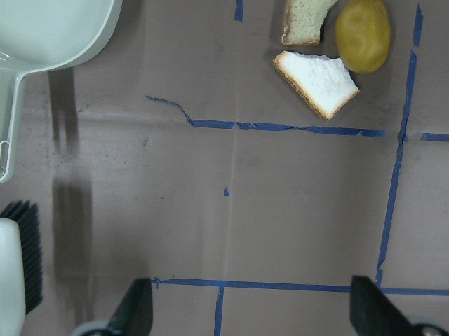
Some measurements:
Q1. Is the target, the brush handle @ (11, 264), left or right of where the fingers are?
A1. Left for the brush handle @ (11, 264).

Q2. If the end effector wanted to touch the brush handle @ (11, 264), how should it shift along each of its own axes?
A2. It's 21.2 cm to the left, 4.8 cm down and 13.7 cm forward in the gripper's frame.

